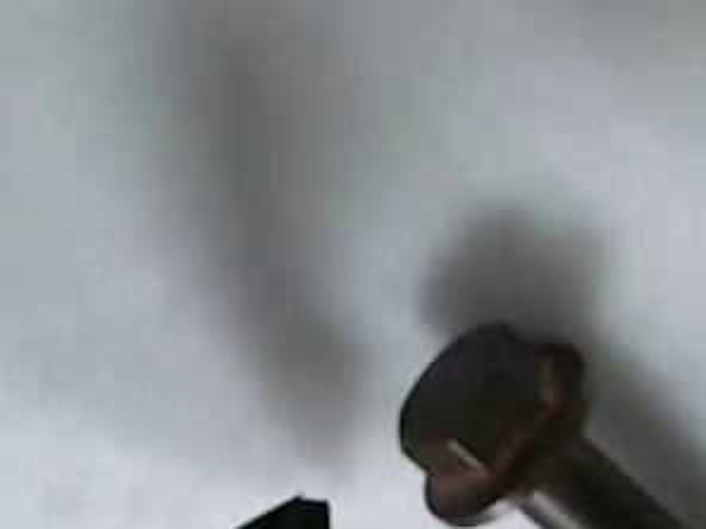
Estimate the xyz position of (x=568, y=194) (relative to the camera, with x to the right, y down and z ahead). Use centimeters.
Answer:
(1.9, -0.6, 9.7)

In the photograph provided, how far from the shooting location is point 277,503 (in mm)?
125

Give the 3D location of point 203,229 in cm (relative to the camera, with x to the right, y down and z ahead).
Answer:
(-1.5, -0.3, 11.1)

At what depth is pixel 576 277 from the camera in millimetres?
101

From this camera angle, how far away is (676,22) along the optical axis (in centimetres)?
8.8

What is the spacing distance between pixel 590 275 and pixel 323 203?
2.6 centimetres

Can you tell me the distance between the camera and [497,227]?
0.101 meters

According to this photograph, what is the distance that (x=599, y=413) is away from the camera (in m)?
0.107

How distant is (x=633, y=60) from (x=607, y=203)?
0.042 ft

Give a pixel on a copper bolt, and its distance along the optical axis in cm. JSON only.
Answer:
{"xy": [573, 501], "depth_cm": 10.6}

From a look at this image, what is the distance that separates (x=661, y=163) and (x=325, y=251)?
0.033m

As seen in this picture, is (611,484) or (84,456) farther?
(84,456)

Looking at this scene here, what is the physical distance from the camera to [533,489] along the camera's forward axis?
106 millimetres

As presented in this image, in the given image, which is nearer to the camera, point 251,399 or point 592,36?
point 592,36

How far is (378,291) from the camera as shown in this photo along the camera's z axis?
0.354 ft

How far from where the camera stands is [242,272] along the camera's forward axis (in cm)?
11.2

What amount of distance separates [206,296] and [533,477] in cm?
3.9
